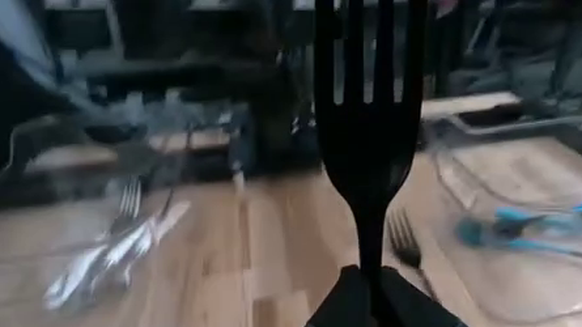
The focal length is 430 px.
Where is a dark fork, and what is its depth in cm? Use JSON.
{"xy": [366, 131], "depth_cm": 9.9}
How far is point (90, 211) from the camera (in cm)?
47.8
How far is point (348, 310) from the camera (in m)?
0.08
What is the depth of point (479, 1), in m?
2.05
